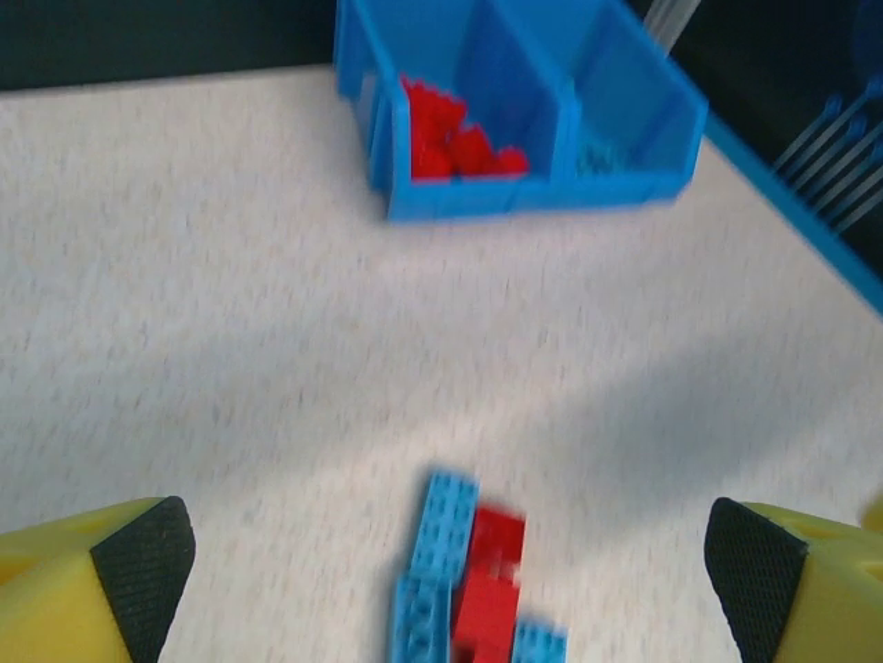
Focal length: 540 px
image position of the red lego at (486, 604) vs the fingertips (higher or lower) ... lower
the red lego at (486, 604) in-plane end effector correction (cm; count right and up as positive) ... +2.1, -19.9
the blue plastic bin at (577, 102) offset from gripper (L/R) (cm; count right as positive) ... +10.5
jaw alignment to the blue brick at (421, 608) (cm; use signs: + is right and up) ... -1.5, -20.2
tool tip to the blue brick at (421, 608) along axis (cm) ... 12.8
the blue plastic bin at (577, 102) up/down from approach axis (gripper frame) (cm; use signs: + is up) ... +3.9
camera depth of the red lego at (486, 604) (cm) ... 29.9
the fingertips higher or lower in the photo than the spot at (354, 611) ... higher
